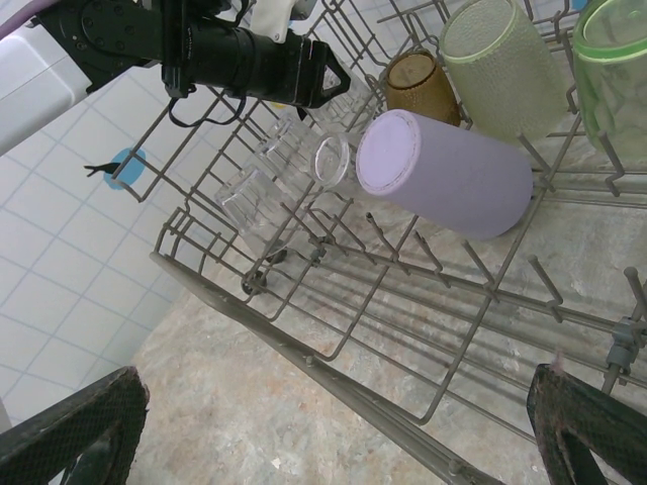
Depth estimate for pixel (x=421, y=84), please.
1) 218 millimetres
2) 132 millimetres
3) 361 millimetres
4) 80 millimetres
3
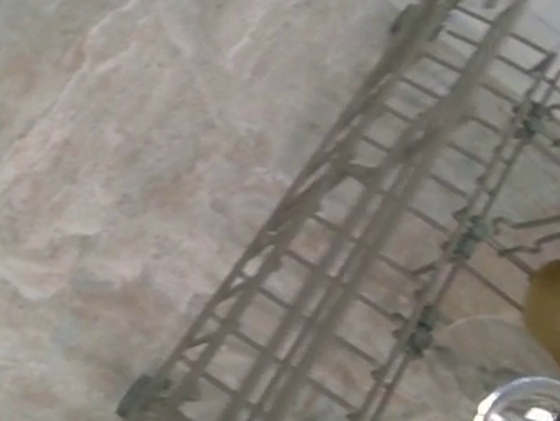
Depth estimate for pixel (x=433, y=204), please.
1) 878 millimetres
2) 480 millimetres
2
